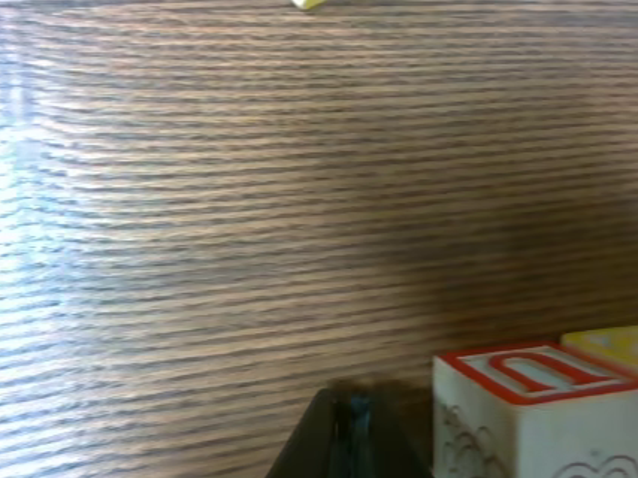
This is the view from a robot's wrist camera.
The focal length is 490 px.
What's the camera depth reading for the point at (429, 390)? 0.102 m.
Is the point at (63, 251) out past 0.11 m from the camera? No.
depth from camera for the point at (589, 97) 0.106 m.
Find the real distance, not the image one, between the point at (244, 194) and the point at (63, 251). 0.033 m.
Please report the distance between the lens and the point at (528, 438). 0.073 m.
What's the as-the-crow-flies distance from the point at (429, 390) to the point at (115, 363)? 0.063 m.
